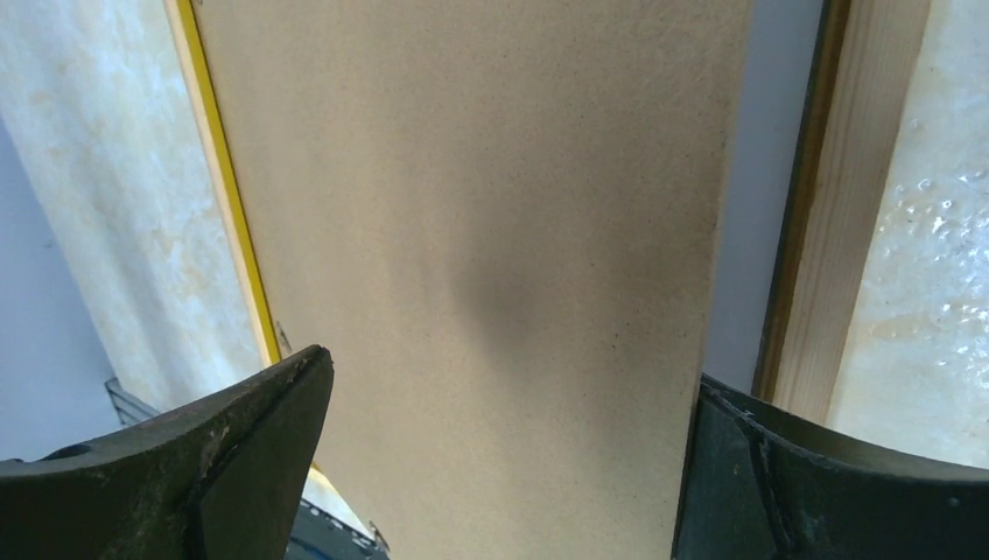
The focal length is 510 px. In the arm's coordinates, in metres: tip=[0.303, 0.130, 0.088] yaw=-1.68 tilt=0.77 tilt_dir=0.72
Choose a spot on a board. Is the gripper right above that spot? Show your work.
Board: pixel (478, 142)
Where the gripper would land: (494, 344)
Gap right in the image ≈ -0.005 m
Gap up in the image ≈ 0.059 m
Image right, in the arm's axes = (cos(yaw), sin(yaw)) = (cos(-1.68), sin(-1.68)) = (-0.109, -0.994)
Image up, in the arm's axes = (-sin(yaw), cos(yaw)) = (0.994, -0.109)
Move = gap right × image right + gap up × image up = -0.005 × (-0.109, -0.994) + 0.059 × (0.994, -0.109) = (0.059, -0.001) m
New position = tip + move = (0.303, 0.130) + (0.059, -0.001) = (0.362, 0.129) m
Distance to move = √(0.059² + (-0.001)²) = 0.059 m
Lined up (within 0.02 m)? 0.059 ≥ 0.02, so no
